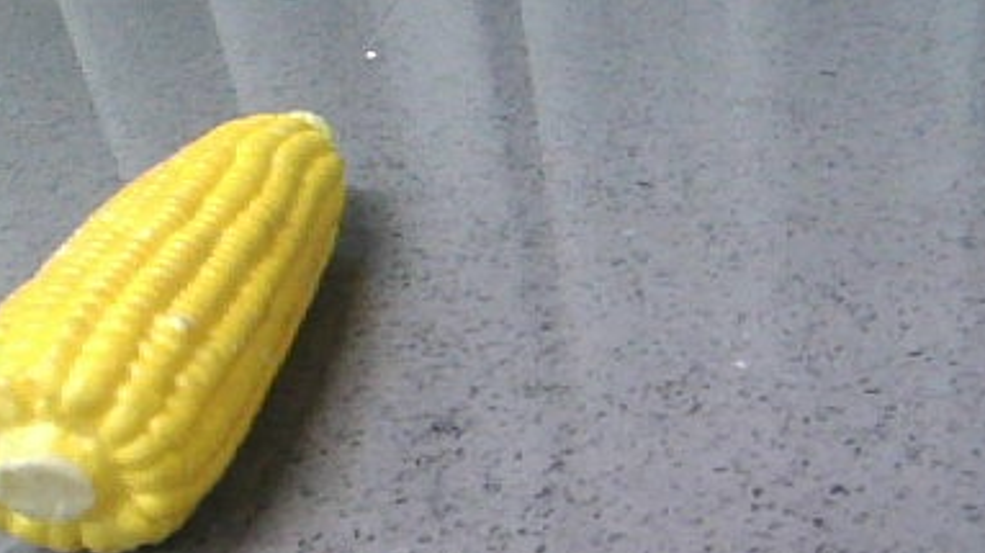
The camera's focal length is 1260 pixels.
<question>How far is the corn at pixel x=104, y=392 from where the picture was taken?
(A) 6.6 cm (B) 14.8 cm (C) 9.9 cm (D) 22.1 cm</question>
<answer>(D)</answer>
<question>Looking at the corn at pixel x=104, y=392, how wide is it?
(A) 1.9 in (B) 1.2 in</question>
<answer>(A)</answer>
